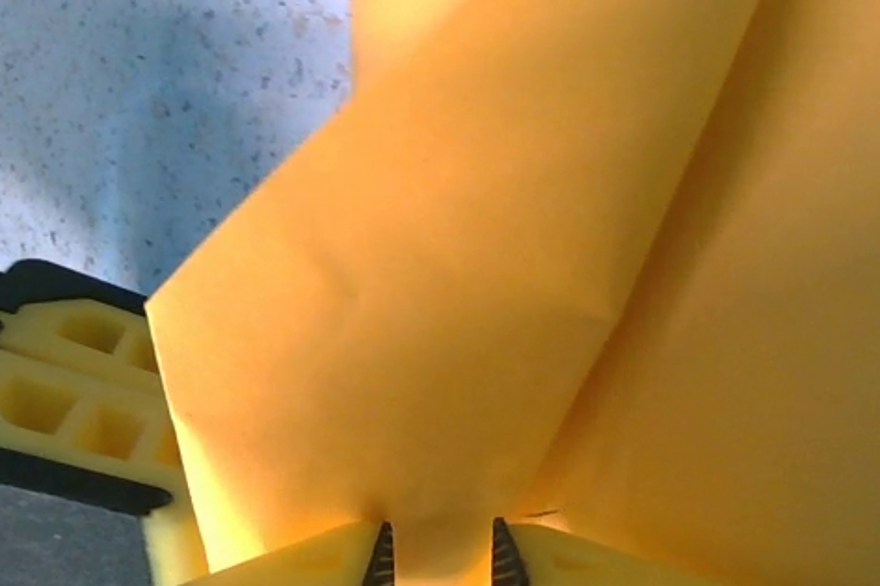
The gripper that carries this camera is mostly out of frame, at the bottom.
how far is the orange-yellow paper sheet at (795, 419) off the gripper centerline, left or right in mm? Roughly is fine. 38 to the right
What's the camera's distance to the orange-yellow paper sheet at (795, 419) in mm? Roughly is fine. Just the number. 79
